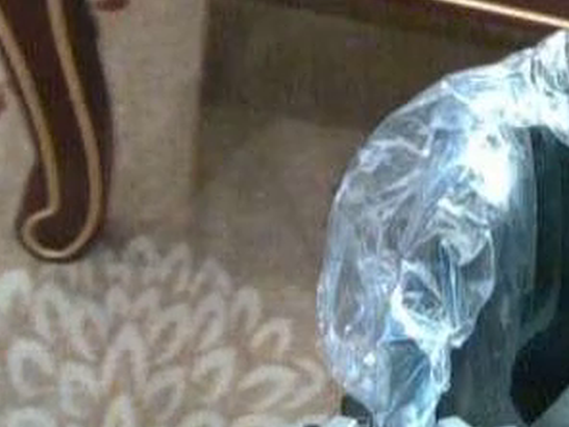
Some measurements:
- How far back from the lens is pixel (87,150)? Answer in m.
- 0.611 m
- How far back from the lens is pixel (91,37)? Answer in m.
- 0.585 m
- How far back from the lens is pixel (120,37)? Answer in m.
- 0.905 m
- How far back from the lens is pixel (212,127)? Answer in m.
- 0.845 m
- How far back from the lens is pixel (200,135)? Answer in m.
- 0.833 m
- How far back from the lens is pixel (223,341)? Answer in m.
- 0.678 m
